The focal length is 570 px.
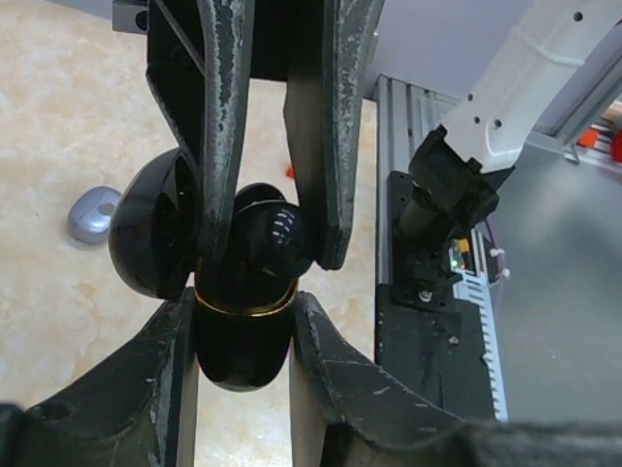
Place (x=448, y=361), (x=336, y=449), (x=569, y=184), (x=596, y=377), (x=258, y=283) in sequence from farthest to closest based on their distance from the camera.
(x=569, y=184), (x=596, y=377), (x=448, y=361), (x=258, y=283), (x=336, y=449)

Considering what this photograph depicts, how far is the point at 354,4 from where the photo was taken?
11.4 cm

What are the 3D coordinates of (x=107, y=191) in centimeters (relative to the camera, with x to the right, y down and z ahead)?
(-19.9, -4.1, 53.8)

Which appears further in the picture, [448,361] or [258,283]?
[448,361]

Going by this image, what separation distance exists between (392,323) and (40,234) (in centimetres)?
35.5

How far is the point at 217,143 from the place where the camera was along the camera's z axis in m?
0.110

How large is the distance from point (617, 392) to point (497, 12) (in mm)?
494

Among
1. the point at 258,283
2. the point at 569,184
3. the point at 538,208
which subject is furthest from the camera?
the point at 569,184

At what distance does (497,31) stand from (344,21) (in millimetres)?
783

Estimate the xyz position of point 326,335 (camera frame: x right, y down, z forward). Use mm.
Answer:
(3, 20, 111)

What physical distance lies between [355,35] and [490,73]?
0.432 metres

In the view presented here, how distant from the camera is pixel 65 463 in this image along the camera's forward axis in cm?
4.3

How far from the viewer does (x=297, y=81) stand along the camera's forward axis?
0.446ft

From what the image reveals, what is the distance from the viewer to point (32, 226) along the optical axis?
51.6cm

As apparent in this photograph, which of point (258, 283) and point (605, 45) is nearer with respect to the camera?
point (258, 283)

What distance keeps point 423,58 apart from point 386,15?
9.2cm

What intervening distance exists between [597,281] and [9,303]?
2.162 ft

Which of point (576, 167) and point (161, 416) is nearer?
point (161, 416)

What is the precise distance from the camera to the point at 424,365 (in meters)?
0.567

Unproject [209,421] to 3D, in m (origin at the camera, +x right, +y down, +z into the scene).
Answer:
(-0.084, 0.154, 0.462)

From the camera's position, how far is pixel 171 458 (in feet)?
0.272

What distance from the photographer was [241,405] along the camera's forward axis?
1.575 feet

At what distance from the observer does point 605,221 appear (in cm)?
81.7
